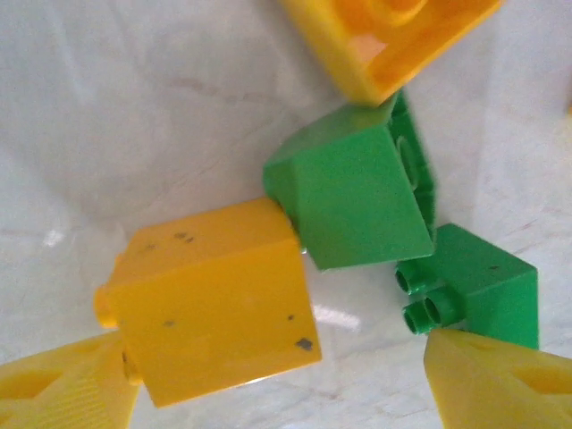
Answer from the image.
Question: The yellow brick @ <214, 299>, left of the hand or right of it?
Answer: Left

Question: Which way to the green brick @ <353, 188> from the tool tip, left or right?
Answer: Right

